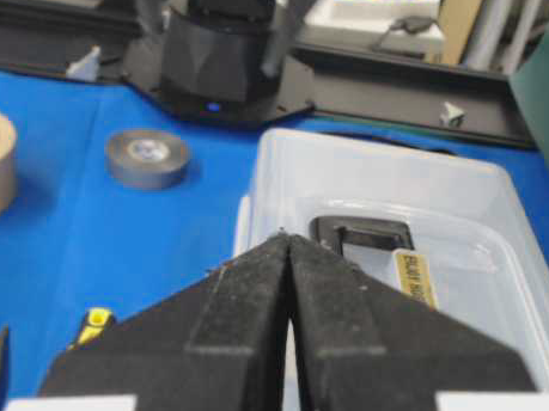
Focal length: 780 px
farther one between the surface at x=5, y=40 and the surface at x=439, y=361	surface at x=5, y=40
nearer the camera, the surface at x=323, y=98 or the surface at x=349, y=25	surface at x=323, y=98
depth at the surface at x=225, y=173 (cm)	70
